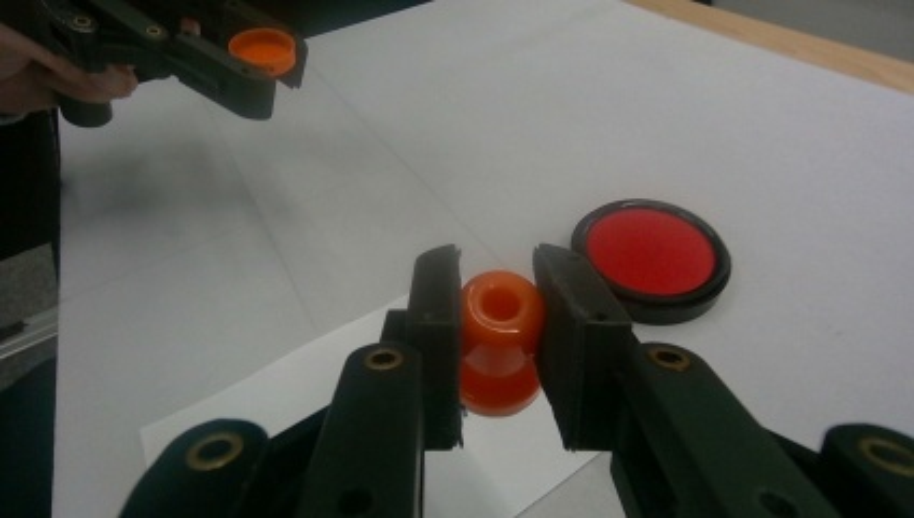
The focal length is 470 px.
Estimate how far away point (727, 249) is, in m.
0.224
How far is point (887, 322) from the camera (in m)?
0.190
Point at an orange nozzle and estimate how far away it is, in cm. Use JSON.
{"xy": [261, 46], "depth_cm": 20.4}
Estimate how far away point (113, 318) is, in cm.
22.7
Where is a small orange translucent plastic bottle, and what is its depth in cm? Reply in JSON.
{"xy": [503, 301], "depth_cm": 8.7}
